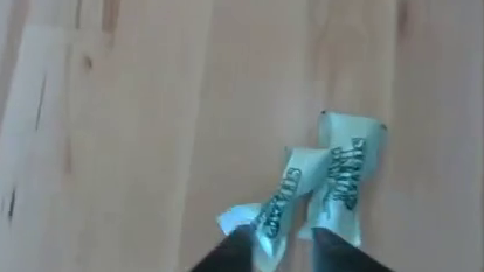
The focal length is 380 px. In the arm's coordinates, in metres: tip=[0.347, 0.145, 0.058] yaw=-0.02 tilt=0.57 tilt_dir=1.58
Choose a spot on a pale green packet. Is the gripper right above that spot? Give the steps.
Pale green packet: at (269, 215)
Going straight down, the gripper lands at: (279, 254)
Offset right in the picture ≈ -0.003 m
Offset up in the picture ≈ 0.016 m
Picture right, in the arm's axes = (cos(yaw), sin(yaw)) = (cos(-0.02), sin(-0.02)) = (1.000, -0.020)
Picture up, in the arm's axes = (-sin(yaw), cos(yaw)) = (0.020, 1.000)
Move = offset right × picture right + offset up × picture up = -0.003 × (1.000, -0.020) + 0.016 × (0.020, 1.000) = (-0.003, 0.016) m
Target = tip + move = (0.347, 0.145) + (-0.003, 0.016) = (0.344, 0.161) m
Length of the move = √((-0.003)² + 0.016²) = 0.016 m
Lined up (within 0.02 m)? 0.016 < 0.02, so yes
